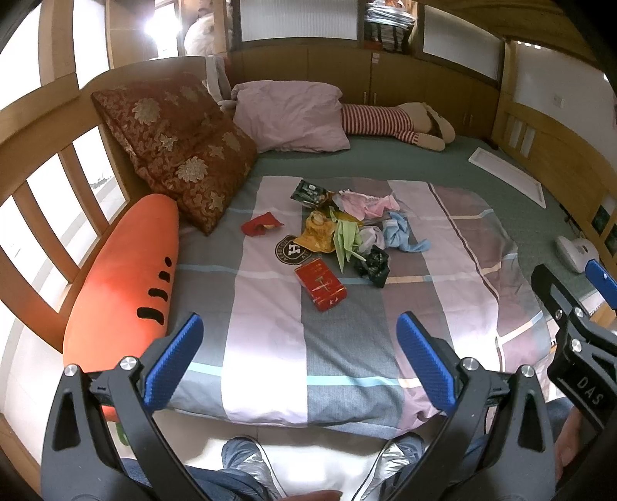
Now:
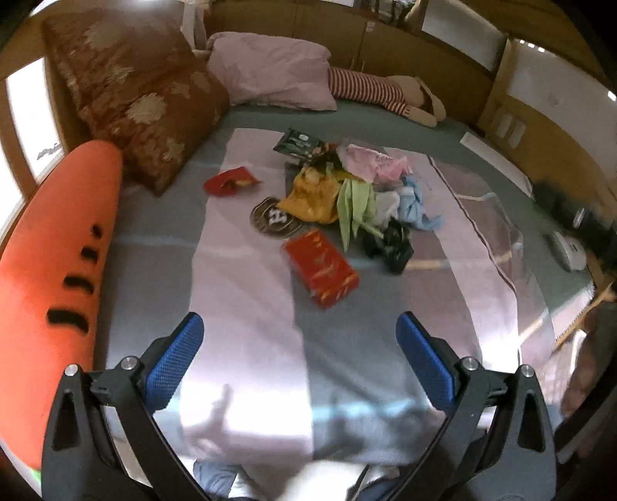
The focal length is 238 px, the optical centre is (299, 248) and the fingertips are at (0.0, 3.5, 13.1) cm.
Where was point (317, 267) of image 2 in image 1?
[317, 284]
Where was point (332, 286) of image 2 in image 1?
[326, 297]
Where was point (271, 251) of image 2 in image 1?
[289, 274]
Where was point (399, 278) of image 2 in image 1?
[382, 290]
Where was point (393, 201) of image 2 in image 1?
[370, 235]
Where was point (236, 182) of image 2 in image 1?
[264, 225]
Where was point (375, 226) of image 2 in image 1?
[360, 253]
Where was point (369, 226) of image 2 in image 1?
[356, 253]
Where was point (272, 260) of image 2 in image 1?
[288, 280]
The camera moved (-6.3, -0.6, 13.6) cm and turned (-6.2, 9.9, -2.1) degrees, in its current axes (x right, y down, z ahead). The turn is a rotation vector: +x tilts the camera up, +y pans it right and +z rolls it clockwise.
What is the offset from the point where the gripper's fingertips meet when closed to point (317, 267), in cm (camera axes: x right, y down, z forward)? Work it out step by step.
In image 1: (317, 284)
Lens distortion: small
Without the rotation = (317, 284) rotated by (6.2, -9.9, 2.1) degrees = (275, 258)
Parallax in x = 275 − 317 = -42 px
Pixels from centre = 275 − 299 = -24 px
Depth = (focal length × move right − pixels from centre × move ahead) / parallax = (238 × (-6.3) − (-24) × 13.6) / (-42) = (-1499.4 − (-326.4)) / (-42) = -1173 / (-42) = 27.9 cm
Right of the camera = (x − centre x) × depth / focal length = (317 − 299) × 27.9 / 238 = 2.1 cm
Down from the camera = (y − centre y) × depth / focal length = (267 − 248) × 27.9 / 238 = 2.2 cm
From the fingertips = (right, down, depth) − fingertips = (2.1, 2.2, 27.9) − (0.0, 3.5, 13.1) = (2.1, -1.3, 14.8) cm
Between the fingers? no
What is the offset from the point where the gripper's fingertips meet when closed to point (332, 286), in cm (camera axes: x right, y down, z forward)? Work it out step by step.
In image 1: (326, 297)
Lens distortion: small
Without the rotation = (326, 297) rotated by (6.2, -9.9, 2.1) degrees = (283, 271)
Parallax in x = 283 − 332 = -49 px
Pixels from centre = 283 − 299 = -16 px
Depth = (focal length × move right − pixels from centre × move ahead) / parallax = (238 × (-6.3) − (-16) × 13.6) / (-49) = (-1499.4 − (-217.6)) / (-49) = -1281.8 / (-49) = 26.2 cm
Right of the camera ≈ 3.7 cm
Down from the camera ≈ 4.3 cm
From the fingertips = (right, down, depth) − fingertips = (3.7, 4.3, 26.2) − (0.0, 3.5, 13.1) = (3.7, 0.8, 13.1) cm
Between the fingers? no
